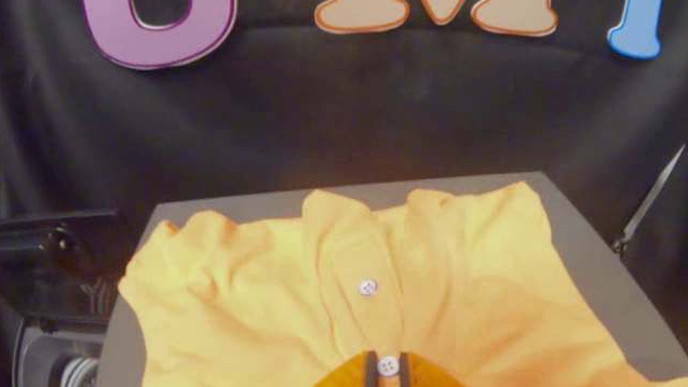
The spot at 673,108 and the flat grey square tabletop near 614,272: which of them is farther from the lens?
spot at 673,108
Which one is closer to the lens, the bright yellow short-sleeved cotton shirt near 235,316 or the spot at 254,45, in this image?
bright yellow short-sleeved cotton shirt near 235,316
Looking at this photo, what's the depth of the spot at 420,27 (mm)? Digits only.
411
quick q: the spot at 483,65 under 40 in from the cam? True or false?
true
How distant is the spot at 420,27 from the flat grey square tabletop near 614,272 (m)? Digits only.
0.396
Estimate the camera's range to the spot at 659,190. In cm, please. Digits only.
68.8
